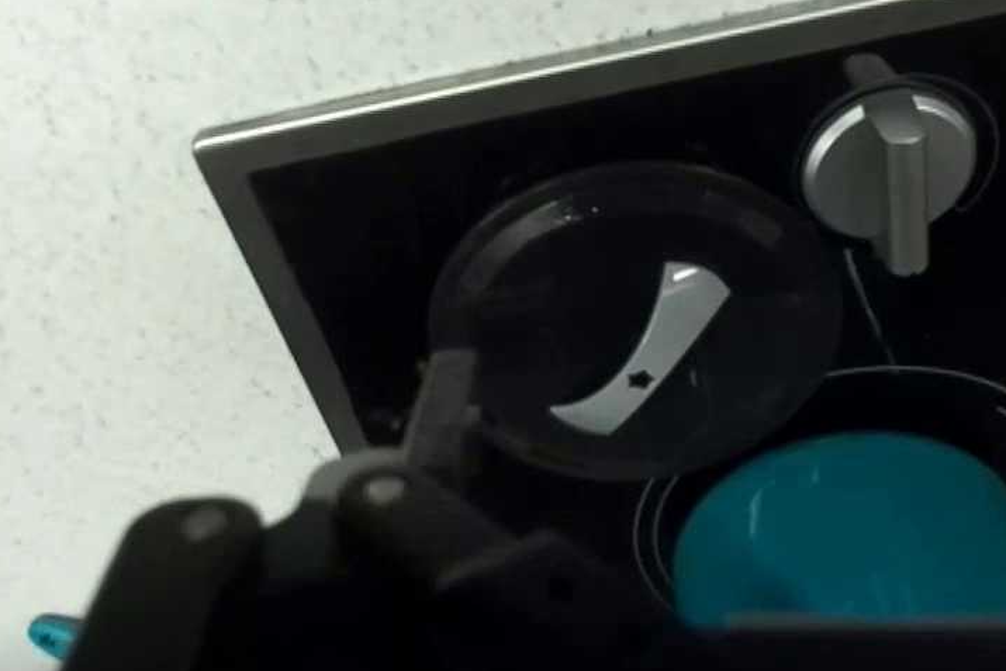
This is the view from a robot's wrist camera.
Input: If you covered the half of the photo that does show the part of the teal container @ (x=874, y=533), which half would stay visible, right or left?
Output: left
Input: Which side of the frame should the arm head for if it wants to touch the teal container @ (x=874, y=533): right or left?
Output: right
